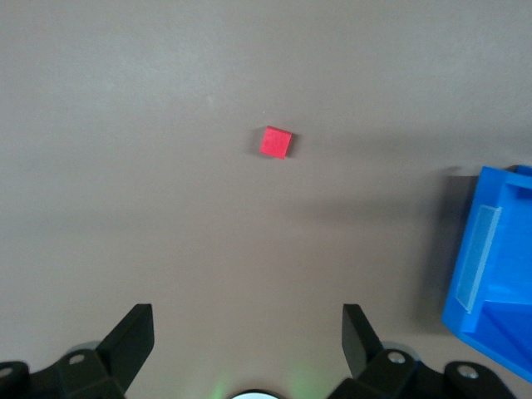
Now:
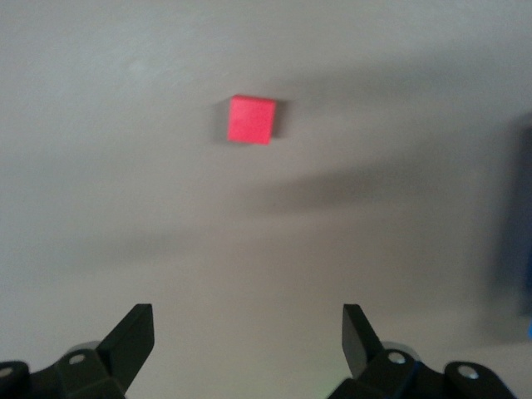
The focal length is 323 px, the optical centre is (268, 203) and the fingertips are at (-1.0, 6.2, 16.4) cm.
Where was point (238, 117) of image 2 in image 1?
[268, 139]
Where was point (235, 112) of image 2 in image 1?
[266, 136]
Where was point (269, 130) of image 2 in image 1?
[286, 150]
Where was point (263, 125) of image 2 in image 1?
[282, 146]
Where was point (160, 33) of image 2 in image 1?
[229, 82]
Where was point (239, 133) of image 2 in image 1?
[267, 149]
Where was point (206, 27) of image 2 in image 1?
[258, 83]
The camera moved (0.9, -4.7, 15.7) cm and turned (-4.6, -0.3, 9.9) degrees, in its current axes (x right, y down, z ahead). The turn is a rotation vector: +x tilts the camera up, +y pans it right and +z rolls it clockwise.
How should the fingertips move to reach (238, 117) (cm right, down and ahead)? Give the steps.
In image 1: (268, 139)
Lens distortion: small
Corrected for the turn = (268, 139) rotated by (4.6, 0.3, -9.9) degrees = (256, 113)
Shift in x = 256 - 238 = 18 px
Pixels from centre = 256 - 268 = -12 px
Depth = (focal length * move right - pixels from centre * move ahead) / shift = (323 * 0.9 - (-12) * 15.7) / 18 = (290.7 - (-188.4)) / 18 = 479.1 / 18 = 26.6 cm
Right of the camera = (x - centre x) * depth / focal length = (238 - 268) * 26.6 / 323 = -2.5 cm
Down from the camera = (y - centre y) * depth / focal length = (117 - 203) * 26.6 / 323 = -7.1 cm
From the fingertips = (right, down, depth) - fingertips = (-2.5, -7.1, 26.6) - (-1.0, 6.2, 16.4) = (-1.5, -13.3, 10.2) cm
Is that point where the fingertips would close? no
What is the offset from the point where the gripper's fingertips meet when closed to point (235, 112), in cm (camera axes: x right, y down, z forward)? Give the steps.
In image 1: (266, 136)
Lens distortion: small
Corrected for the turn = (266, 136) rotated by (4.6, 0.3, -9.9) degrees = (254, 110)
Shift in x = 254 - 235 = 19 px
Pixels from centre = 254 - 268 = -14 px
Depth = (focal length * move right - pixels from centre * move ahead) / shift = (323 * 0.9 - (-14) * 15.7) / 19 = (290.7 - (-219.8)) / 19 = 510.5 / 19 = 26.9 cm
Right of the camera = (x - centre x) * depth / focal length = (235 - 268) * 26.9 / 323 = -2.7 cm
Down from the camera = (y - centre y) * depth / focal length = (112 - 203) * 26.9 / 323 = -7.6 cm
From the fingertips = (right, down, depth) - fingertips = (-2.7, -7.6, 26.9) - (-1.0, 6.2, 16.4) = (-1.7, -13.8, 10.5) cm
Is that point where the fingertips would close? no
